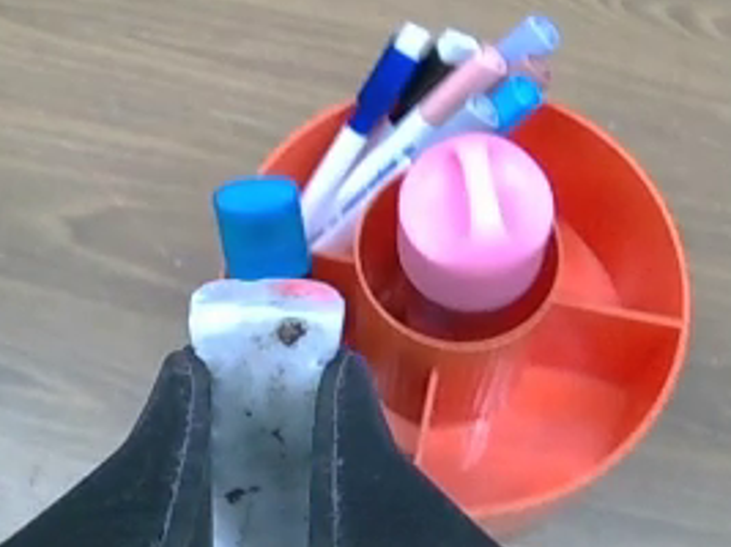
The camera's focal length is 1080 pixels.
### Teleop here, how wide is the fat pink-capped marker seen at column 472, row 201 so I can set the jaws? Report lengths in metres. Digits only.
0.041

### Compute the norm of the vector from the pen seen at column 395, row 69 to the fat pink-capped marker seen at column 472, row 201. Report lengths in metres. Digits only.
0.084

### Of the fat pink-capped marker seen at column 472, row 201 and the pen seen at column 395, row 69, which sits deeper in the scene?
pen

